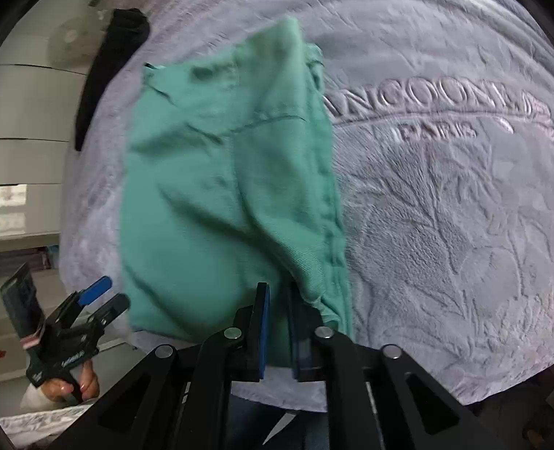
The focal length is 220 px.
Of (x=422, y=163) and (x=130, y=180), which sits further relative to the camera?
(x=130, y=180)

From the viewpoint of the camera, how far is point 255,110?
130 mm

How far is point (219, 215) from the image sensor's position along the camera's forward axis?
5.25 inches

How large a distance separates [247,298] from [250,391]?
13.2cm

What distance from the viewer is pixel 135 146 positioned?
198 millimetres

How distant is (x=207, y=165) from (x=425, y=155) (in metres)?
0.141

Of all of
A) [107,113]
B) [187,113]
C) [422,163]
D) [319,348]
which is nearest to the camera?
[319,348]

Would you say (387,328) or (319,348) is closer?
(319,348)

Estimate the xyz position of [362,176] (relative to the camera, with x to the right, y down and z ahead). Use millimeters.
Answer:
(53, -30, 132)

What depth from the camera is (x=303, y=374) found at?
0.063m

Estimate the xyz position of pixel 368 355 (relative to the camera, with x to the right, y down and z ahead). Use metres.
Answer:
(0.032, 0.046, 0.066)

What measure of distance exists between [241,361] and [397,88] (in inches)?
7.25

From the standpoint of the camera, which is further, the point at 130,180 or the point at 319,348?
the point at 130,180

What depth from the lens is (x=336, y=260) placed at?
0.123 metres

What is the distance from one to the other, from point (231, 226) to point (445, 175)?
0.434ft

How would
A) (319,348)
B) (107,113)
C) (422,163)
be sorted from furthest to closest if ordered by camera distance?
(107,113)
(422,163)
(319,348)

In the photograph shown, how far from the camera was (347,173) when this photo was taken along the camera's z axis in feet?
0.448

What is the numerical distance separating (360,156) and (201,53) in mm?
254

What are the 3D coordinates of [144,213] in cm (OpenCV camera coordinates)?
(-12.4, -1.2, 18.6)

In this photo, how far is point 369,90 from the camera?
0.134m

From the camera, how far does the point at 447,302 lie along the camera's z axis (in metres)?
0.097

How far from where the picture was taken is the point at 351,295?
128 millimetres

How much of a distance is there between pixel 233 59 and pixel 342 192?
14.8cm
